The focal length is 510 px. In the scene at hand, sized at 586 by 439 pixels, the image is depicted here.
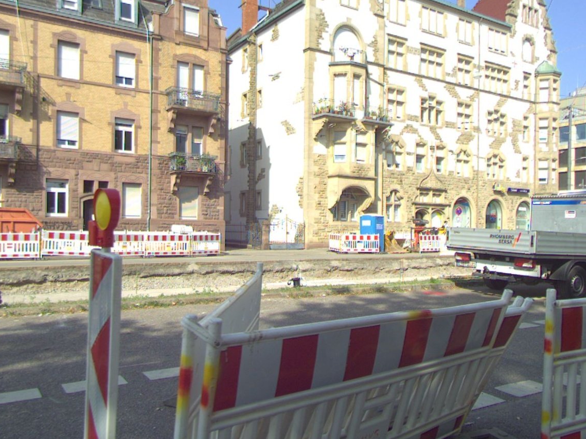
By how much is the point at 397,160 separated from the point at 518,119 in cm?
1554

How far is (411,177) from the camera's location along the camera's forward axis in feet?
129

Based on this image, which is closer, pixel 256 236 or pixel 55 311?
pixel 55 311

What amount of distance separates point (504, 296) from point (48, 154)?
22.4 meters

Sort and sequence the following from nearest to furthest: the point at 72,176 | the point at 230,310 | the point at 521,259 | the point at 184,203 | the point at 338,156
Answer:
1. the point at 230,310
2. the point at 521,259
3. the point at 72,176
4. the point at 184,203
5. the point at 338,156

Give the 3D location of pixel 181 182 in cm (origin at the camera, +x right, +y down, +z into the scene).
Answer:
(-643, -205, 2877)

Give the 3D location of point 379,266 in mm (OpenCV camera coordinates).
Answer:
(3587, 1865, 21366)

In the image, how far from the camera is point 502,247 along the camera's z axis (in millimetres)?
10016

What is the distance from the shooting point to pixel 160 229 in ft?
84.5

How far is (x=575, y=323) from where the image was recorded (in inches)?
128

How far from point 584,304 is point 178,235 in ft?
69.3

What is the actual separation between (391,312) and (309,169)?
25.9 metres

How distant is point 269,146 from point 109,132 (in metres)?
13.2

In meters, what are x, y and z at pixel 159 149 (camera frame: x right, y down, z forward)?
(-7.46, -3.73, 27.88)

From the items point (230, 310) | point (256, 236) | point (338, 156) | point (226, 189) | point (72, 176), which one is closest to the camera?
point (230, 310)

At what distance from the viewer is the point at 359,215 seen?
30.1 meters

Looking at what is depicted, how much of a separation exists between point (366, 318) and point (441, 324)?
40.9 inches

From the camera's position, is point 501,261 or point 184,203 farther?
point 184,203

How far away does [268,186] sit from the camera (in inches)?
1459

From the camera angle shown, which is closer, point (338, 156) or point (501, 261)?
point (501, 261)

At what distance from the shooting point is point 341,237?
3118 centimetres

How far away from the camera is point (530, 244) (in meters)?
9.55

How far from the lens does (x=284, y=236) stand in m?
35.1
